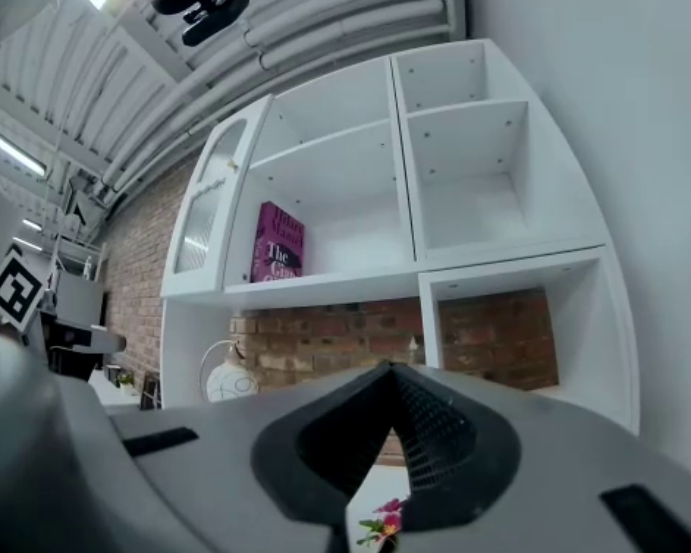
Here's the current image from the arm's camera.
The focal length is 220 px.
Roughly how far is the spot at pixel (198, 192) from the spot at pixel (558, 277) in the actual scene (mm)? No need to be exact.
Answer: 934 millimeters
distance camera the book
[mm] No need to be exact.
Answer: 602 millimeters
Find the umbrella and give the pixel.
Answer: can't see any umbrella
